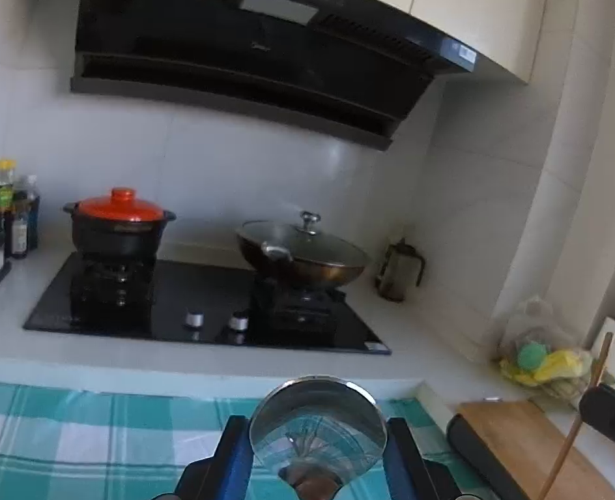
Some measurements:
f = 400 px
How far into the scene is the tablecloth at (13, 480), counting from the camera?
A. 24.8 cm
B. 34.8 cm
B. 34.8 cm

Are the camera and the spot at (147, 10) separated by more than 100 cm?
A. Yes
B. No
B. No

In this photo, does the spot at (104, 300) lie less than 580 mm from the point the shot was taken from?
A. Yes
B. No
B. No

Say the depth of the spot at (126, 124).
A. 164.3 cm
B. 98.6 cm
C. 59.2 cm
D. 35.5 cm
B. 98.6 cm

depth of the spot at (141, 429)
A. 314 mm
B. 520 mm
B. 520 mm

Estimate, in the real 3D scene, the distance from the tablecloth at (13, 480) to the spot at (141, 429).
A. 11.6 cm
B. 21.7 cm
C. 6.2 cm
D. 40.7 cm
B. 21.7 cm

